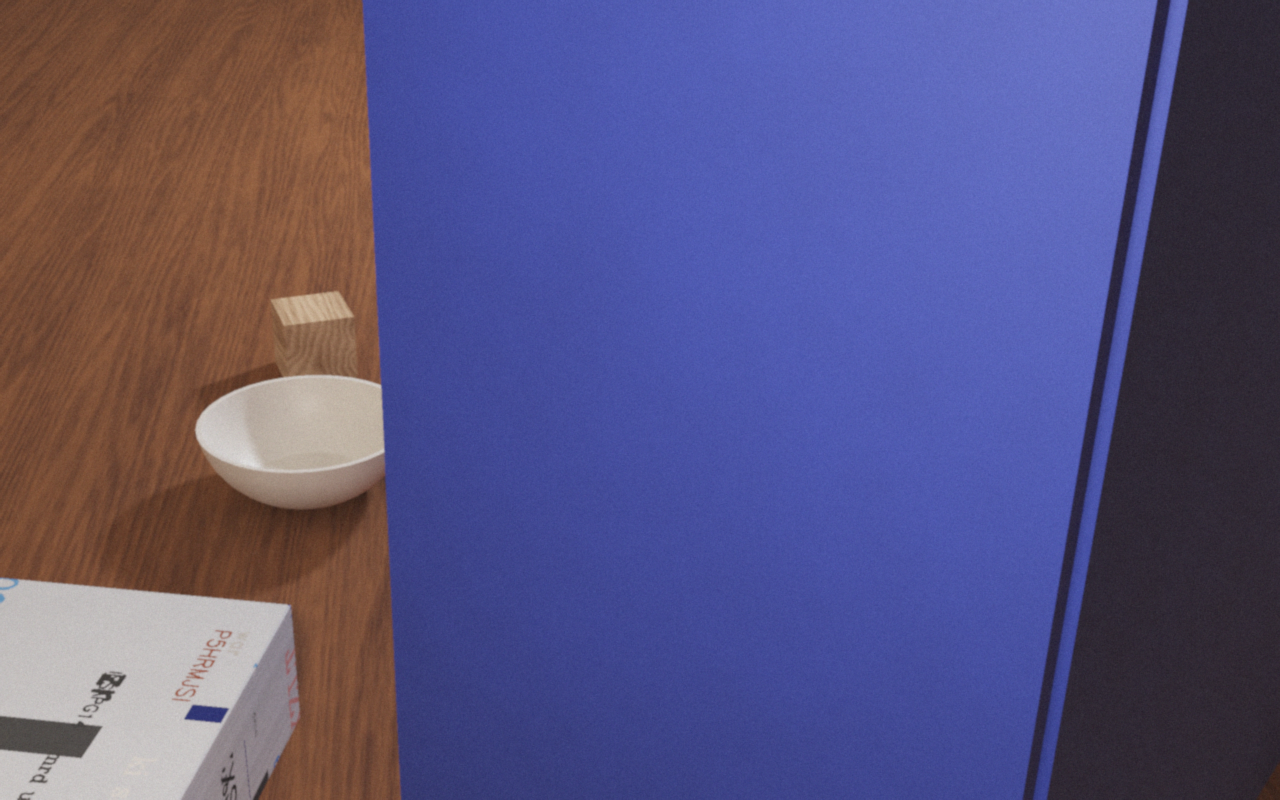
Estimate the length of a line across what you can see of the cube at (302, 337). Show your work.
Physical size ≈ 5.1 cm
Edge pixels: (274, 340), (354, 334)
Size in pixels = √((354 - 274)² + (340 - 334)²) = 80 px
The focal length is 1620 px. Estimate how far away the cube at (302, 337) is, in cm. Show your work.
Distance = focal length × physical size / size in pixels = 1620 × 5.1 / 80 = 103.3 cm
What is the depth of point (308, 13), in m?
1.98
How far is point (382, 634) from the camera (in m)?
0.81
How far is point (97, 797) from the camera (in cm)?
60.0
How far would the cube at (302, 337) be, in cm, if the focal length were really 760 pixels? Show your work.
Distance = focal length × physical size / size in pixels = 760 × 5.1 / 80 = 48.4 cm
